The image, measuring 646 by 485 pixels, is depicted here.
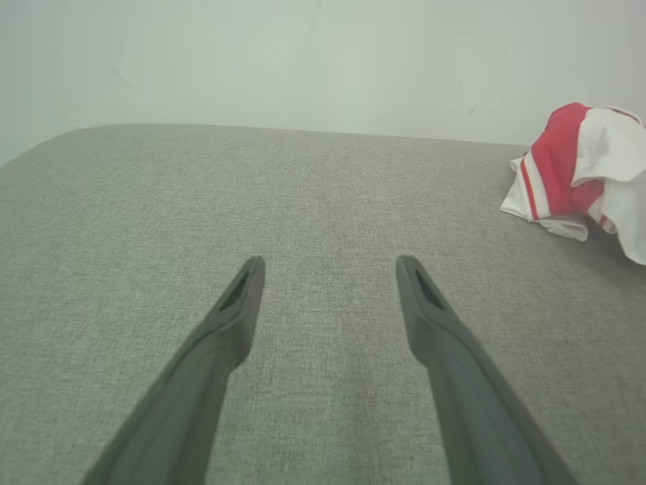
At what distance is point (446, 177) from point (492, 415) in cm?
28.0

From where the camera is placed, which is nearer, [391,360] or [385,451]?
[385,451]

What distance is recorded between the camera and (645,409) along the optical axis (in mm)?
148

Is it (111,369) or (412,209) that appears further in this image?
(412,209)

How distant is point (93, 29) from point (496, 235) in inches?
24.94

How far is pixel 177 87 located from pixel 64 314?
482 millimetres

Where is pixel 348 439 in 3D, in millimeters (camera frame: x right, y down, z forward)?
(11, 86, 137)

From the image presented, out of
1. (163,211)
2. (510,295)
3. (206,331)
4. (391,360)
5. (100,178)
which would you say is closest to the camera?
(206,331)

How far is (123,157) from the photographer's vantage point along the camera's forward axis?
318mm

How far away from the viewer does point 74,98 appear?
549 millimetres

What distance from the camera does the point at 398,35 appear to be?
509 millimetres

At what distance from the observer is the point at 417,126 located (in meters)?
0.58

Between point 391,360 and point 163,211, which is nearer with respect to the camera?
point 391,360

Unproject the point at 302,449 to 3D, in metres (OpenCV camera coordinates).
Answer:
(-0.009, 0.088, 0.134)

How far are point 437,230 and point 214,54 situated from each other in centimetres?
47.6

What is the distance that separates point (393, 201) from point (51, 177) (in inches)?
11.85

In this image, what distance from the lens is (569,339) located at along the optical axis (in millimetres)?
175

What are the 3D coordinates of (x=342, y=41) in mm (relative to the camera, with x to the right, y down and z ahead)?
(31, -312, 512)

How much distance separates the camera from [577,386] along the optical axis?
6.14 inches

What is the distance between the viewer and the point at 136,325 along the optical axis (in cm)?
17.1

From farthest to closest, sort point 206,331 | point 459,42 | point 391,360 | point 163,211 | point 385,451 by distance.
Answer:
point 459,42, point 163,211, point 391,360, point 385,451, point 206,331

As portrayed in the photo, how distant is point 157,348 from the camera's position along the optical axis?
0.16 metres

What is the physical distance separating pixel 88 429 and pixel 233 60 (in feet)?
1.77
